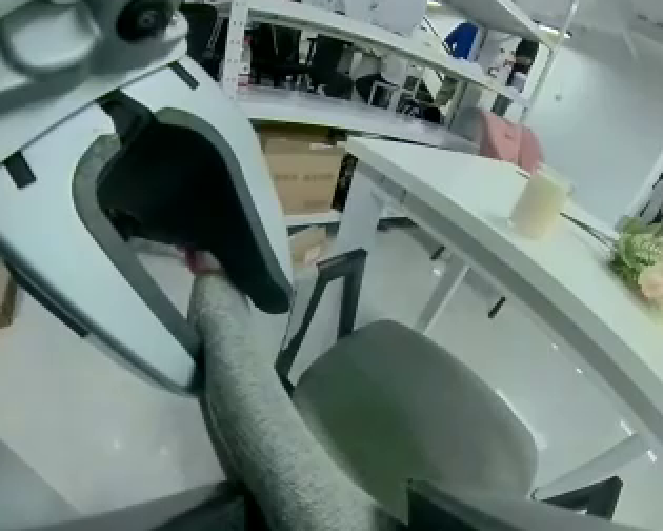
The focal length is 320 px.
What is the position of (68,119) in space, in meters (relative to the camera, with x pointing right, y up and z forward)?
(-0.080, 0.049, 0.080)

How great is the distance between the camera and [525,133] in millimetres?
1770

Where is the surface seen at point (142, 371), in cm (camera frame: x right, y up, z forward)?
(-6.3, -3.3, 9.2)

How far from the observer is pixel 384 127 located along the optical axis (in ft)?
4.915

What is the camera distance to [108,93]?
3.63 inches

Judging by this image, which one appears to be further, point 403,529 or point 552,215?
point 552,215

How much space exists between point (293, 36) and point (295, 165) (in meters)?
2.512

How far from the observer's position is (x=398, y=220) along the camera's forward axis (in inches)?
87.43

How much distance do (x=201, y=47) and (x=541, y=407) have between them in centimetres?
197.7

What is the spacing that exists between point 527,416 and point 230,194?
1427 mm

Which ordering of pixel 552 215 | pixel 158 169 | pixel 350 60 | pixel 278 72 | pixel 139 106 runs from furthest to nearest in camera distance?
pixel 350 60 → pixel 278 72 → pixel 552 215 → pixel 158 169 → pixel 139 106

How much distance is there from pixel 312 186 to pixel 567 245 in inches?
47.38

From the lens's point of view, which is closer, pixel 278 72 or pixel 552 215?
pixel 552 215

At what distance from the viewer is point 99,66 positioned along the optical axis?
3.38 inches

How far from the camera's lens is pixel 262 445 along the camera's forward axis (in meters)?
0.087

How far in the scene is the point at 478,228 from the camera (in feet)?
1.178

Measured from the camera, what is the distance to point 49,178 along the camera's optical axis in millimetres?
74

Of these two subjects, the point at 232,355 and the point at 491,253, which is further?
the point at 491,253

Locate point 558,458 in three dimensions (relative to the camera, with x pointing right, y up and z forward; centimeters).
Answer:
(91.5, -72.4, 94.3)

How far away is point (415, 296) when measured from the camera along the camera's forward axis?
1.558 meters

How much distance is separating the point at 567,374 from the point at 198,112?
1876 mm

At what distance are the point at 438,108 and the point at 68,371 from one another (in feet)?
9.557

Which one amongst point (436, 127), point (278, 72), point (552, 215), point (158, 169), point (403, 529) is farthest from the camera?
point (278, 72)
